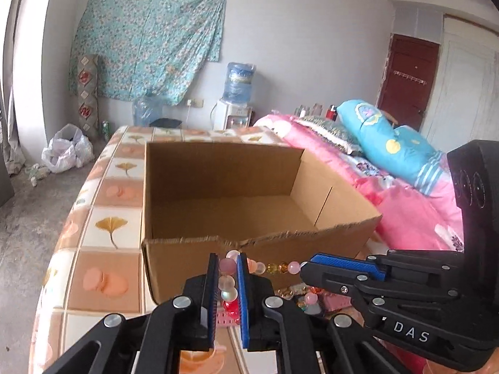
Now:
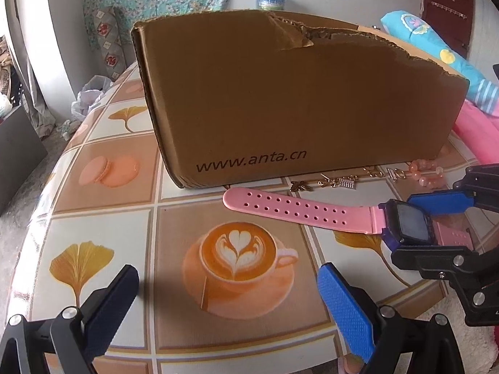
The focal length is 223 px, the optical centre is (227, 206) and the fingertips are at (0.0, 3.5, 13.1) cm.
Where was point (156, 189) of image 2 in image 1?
[142, 305]
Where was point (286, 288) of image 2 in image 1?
[220, 365]
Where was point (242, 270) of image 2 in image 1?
[196, 356]
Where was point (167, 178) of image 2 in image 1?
[148, 297]
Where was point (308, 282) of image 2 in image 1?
[232, 362]
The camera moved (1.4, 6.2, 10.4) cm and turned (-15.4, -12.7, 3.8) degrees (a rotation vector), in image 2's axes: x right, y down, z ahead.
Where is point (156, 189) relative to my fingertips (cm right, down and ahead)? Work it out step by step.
Same point in image 1: (142, 305)
Lens distortion: too large to triangulate
Depth by eye: about 15.2 cm
Right of the camera: about -5.0 cm
Down from the camera: about -1.2 cm
From the fingertips = (right, down, depth) - fingertips = (-5.0, -1.2, 15.2) - (0.0, 3.5, 13.1) = (-5.0, -4.7, 2.1) cm
Is that point where the fingertips would close? no
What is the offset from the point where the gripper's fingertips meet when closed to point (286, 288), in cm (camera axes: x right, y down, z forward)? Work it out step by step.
Same point in image 1: (220, 365)
Lens distortion: too large to triangulate
Depth by eye: about 11.1 cm
Right of the camera: about 3.2 cm
Down from the camera: about 4.4 cm
From the fingertips = (right, down, depth) - fingertips = (3.2, 4.4, 11.1) - (0.0, 3.5, 13.1) = (3.2, 0.9, -2.0) cm
Is that point where the fingertips would close? maybe
